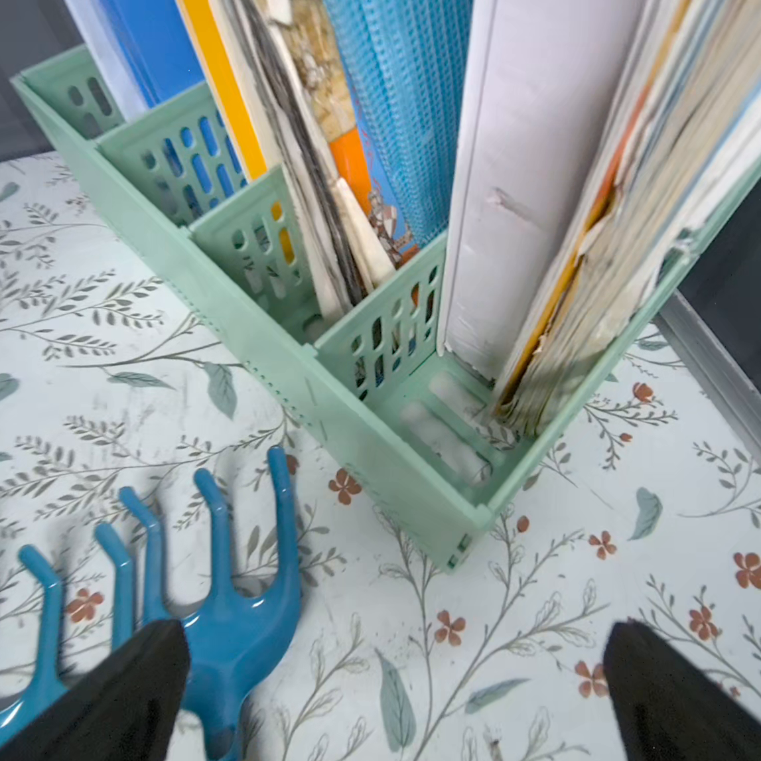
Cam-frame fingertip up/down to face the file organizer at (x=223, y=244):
up
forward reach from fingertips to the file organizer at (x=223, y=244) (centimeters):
15.4
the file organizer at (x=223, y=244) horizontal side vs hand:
left
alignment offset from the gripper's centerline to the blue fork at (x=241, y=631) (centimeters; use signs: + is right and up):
-7.2, -8.8
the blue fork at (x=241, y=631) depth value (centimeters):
19.6
